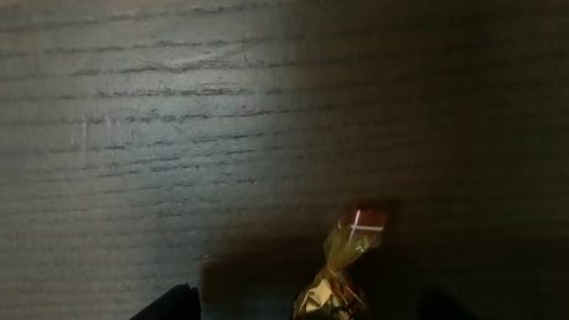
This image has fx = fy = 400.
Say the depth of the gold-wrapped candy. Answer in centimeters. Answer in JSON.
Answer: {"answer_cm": 9.0}
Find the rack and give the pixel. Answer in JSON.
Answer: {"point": null}
